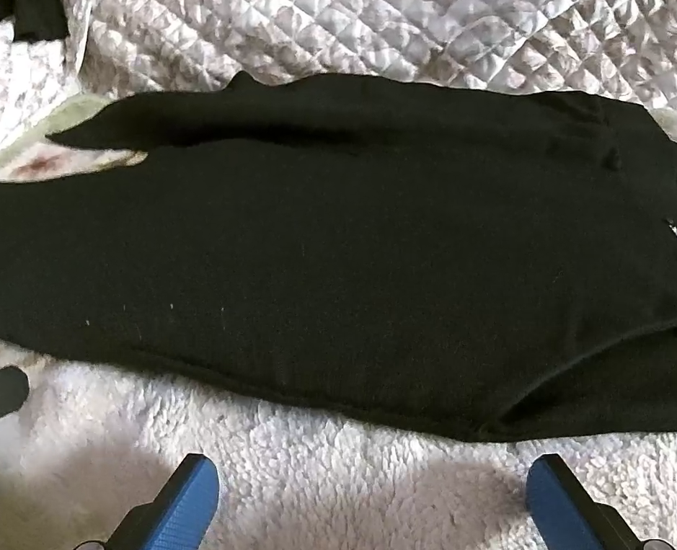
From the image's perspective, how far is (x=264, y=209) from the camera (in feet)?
0.715

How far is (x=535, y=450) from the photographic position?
4.43 inches

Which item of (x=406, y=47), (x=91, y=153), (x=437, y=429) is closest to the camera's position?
(x=437, y=429)

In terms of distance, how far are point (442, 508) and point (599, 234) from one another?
0.488 ft

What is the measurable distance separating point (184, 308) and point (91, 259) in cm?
8.1

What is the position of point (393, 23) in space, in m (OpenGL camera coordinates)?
(0.053, 0.272, -0.418)

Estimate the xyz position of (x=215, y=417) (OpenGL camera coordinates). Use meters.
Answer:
(-0.041, -0.045, -0.136)

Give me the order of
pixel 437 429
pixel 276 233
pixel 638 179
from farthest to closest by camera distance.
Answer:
pixel 638 179
pixel 276 233
pixel 437 429

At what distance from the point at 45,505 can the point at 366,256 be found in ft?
0.508

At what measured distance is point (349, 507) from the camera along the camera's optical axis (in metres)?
0.107

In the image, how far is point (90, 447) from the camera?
0.128 meters

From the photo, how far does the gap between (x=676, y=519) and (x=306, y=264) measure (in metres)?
0.161

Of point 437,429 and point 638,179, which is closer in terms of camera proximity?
point 437,429

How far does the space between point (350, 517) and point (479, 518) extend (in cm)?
3.5

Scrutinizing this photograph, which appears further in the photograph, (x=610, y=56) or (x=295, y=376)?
(x=610, y=56)

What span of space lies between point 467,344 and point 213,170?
0.193 metres

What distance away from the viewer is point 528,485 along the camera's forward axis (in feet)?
0.323

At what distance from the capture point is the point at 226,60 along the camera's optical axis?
470 millimetres

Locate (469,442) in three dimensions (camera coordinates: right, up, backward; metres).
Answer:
(0.038, -0.048, -0.117)

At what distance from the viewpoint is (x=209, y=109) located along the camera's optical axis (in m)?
0.319

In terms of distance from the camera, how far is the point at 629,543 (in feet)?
0.194

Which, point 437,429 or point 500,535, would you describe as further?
point 437,429

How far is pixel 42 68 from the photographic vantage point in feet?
1.485
